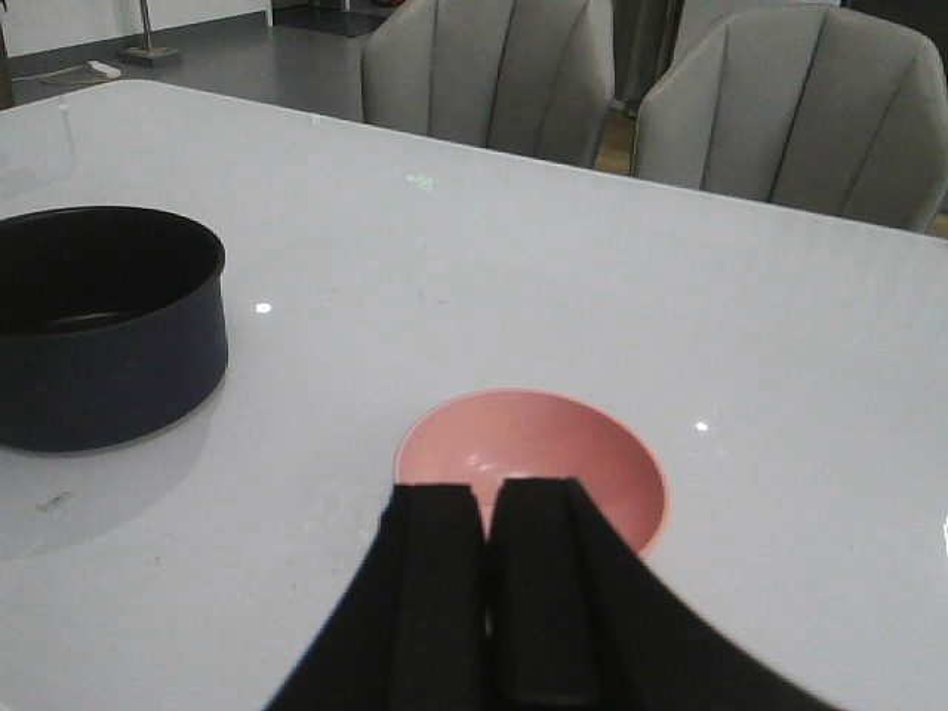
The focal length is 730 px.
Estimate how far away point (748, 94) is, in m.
1.206
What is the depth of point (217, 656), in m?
0.325
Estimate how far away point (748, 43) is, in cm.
119.1
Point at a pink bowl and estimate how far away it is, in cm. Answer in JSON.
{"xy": [485, 437], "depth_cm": 40.9}
